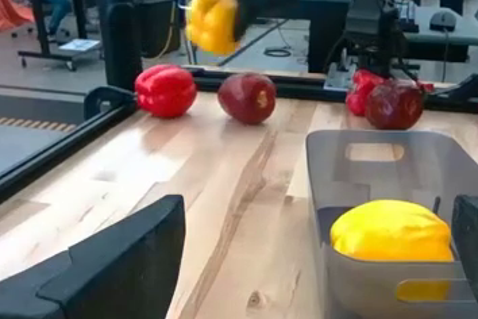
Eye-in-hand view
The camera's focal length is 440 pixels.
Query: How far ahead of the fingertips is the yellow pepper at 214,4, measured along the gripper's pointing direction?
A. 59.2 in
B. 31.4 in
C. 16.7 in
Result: C. 16.7 in
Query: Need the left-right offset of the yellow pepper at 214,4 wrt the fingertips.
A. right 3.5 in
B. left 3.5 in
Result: B. left 3.5 in
